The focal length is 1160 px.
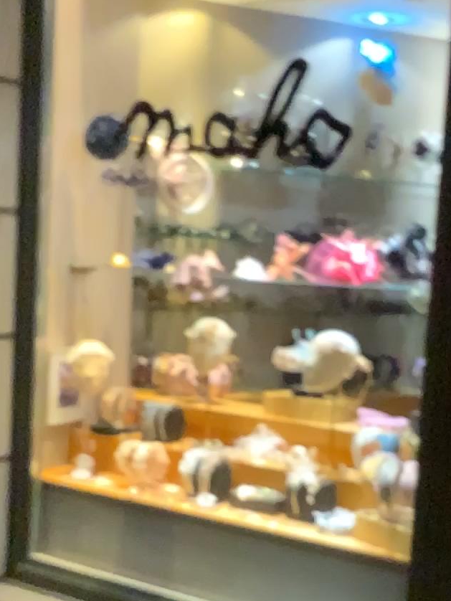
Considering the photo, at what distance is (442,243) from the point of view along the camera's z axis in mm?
3251

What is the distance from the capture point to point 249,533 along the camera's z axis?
4055mm

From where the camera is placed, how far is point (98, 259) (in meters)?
4.84

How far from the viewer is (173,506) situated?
13.8ft

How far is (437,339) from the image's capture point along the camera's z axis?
3.28 metres

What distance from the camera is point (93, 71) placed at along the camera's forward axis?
15.5ft

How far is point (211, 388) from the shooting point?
4716 millimetres

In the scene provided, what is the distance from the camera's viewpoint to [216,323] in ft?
15.8

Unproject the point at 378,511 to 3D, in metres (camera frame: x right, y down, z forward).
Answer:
(0.52, 0.72, 3.89)

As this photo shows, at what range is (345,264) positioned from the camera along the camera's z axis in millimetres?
4055
